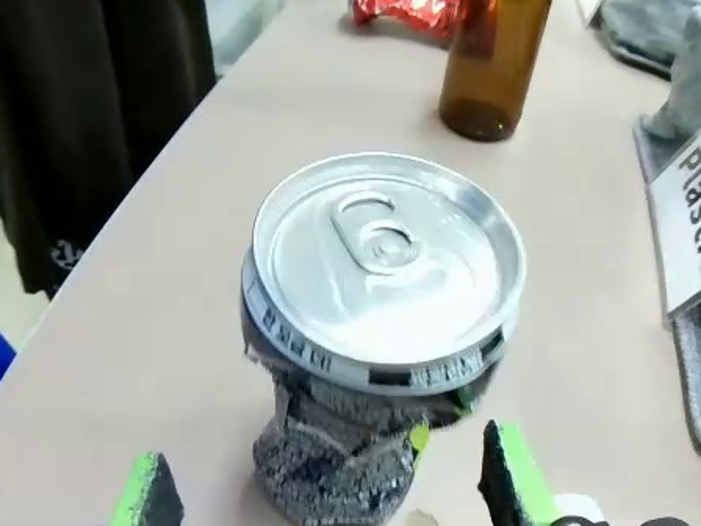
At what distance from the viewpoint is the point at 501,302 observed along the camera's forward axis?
104 mm

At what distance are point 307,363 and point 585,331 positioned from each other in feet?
0.67

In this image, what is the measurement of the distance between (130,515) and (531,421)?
0.566ft

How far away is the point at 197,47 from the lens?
0.67m

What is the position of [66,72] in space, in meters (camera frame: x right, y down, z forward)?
(-0.264, -0.185, 0.471)

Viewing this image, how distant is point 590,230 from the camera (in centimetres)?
30.6

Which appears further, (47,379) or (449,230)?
(47,379)

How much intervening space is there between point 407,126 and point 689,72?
7.66 inches

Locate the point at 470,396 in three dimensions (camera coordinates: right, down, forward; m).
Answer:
(0.023, 0.025, 0.105)

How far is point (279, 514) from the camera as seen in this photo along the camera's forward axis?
0.630 feet

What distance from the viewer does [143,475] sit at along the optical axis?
0.387 ft

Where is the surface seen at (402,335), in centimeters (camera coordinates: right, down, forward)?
(0.9, 1.2, 9.7)

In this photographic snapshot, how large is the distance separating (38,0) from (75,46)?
2.53 inches

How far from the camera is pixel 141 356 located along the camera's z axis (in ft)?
0.76

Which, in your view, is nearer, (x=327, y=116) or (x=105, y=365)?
(x=105, y=365)

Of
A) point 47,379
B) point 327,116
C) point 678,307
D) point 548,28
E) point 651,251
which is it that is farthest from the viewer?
point 548,28

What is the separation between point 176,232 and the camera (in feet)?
0.93

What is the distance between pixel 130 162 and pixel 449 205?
622 millimetres

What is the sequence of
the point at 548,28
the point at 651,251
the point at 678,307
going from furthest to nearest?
1. the point at 548,28
2. the point at 651,251
3. the point at 678,307

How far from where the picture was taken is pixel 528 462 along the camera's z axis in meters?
0.12

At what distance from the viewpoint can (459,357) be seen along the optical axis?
9.7cm

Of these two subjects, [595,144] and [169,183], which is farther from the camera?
[595,144]

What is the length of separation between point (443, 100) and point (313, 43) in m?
0.14
